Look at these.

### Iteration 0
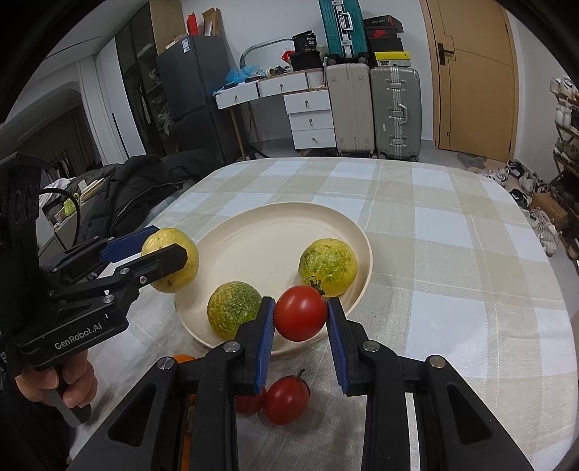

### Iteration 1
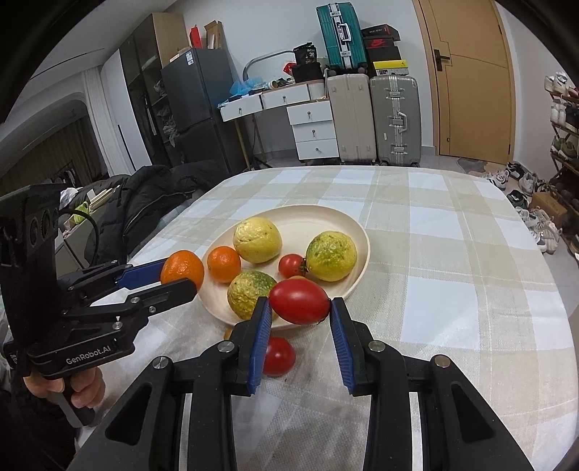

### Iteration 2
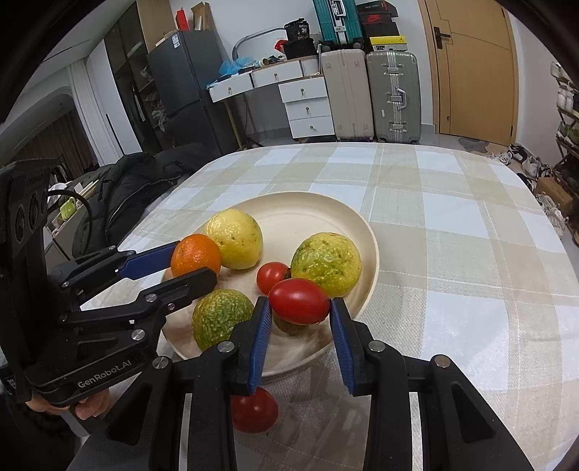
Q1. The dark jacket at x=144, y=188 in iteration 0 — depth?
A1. 0.530 metres

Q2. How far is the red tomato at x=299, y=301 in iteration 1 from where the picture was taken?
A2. 0.106 metres

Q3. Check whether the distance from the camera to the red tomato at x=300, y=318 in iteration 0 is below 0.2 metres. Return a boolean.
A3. true

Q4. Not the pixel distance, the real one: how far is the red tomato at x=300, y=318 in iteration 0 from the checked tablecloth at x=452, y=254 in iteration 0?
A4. 0.168 metres

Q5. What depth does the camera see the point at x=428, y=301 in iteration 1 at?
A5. 0.158 metres

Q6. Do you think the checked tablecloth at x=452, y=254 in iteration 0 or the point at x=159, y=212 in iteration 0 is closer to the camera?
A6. the checked tablecloth at x=452, y=254 in iteration 0

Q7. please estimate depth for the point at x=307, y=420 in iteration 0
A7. 0.105 metres

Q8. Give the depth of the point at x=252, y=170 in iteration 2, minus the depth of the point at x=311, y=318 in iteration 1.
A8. 0.234 metres

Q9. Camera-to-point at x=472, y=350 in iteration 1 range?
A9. 0.114 metres

